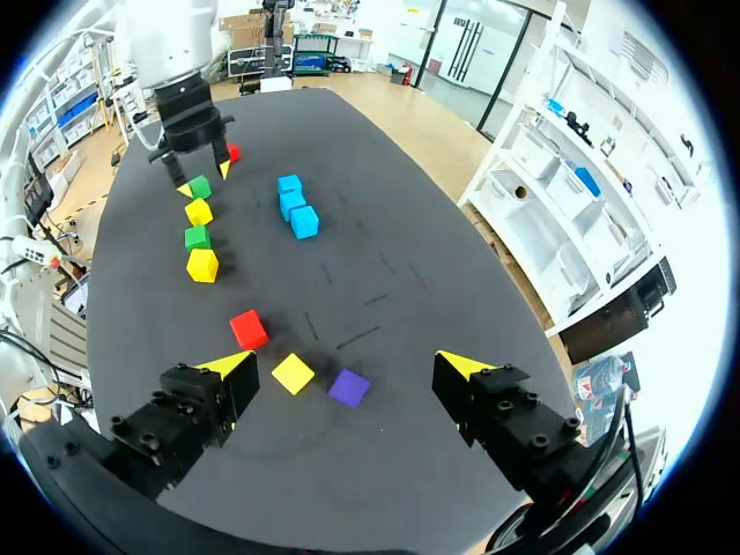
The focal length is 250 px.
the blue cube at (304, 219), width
3.7 cm
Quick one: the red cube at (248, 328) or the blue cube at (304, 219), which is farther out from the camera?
the blue cube
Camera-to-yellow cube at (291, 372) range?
21.2 cm
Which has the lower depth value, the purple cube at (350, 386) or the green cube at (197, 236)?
the purple cube
